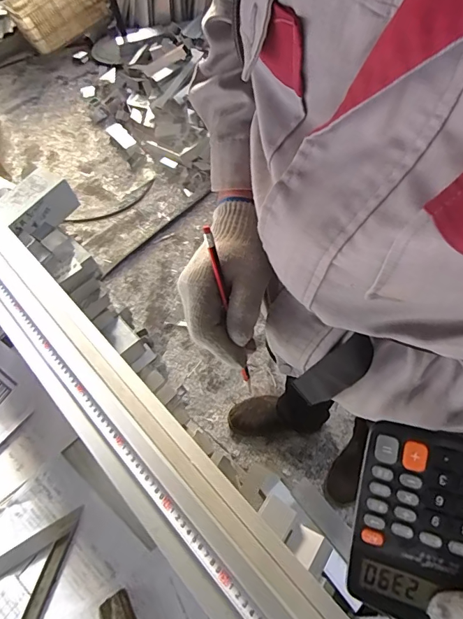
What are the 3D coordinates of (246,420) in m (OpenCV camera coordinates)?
(0.045, 0.295, 1.190)

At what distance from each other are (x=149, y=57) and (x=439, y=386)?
7.065 feet

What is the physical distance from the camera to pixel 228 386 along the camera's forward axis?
128.1cm

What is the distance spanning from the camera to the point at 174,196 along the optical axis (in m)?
1.668

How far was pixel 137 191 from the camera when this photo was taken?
1.707 meters

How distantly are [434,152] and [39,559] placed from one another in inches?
25.52

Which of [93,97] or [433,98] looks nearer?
[433,98]

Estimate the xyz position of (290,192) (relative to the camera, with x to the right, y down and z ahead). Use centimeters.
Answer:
(3.5, -6.9, 23.8)

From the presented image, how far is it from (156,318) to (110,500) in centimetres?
83.8

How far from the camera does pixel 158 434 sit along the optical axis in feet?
2.099

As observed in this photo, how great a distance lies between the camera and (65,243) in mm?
1025

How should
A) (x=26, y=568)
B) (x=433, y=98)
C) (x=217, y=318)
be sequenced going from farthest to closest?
(x=26, y=568) > (x=217, y=318) > (x=433, y=98)

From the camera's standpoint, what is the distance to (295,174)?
23.5cm

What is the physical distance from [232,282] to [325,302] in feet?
0.399

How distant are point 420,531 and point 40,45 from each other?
266.6 cm

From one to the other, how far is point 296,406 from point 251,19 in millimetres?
1093

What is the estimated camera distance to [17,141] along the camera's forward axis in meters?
1.952

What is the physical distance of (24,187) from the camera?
1.043m

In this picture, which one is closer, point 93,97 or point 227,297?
point 227,297

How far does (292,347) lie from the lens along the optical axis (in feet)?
1.288

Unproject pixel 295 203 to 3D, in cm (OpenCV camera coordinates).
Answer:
(3.7, -6.2, 23.5)

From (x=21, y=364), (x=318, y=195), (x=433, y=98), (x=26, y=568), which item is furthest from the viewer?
(x=21, y=364)

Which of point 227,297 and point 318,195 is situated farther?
point 227,297
